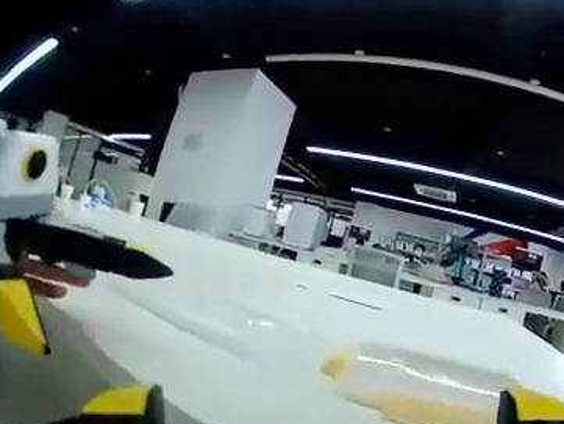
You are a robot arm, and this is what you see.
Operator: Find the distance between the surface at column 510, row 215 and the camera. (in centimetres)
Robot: 457.5 cm
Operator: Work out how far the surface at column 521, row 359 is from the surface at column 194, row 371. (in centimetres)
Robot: 51.1 cm
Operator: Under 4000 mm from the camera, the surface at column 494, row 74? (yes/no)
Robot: yes
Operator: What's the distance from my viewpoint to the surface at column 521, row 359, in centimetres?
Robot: 39.8 cm
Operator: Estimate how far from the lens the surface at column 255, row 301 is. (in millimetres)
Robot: 489 mm
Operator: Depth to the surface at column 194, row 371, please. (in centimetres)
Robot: 21.2 cm
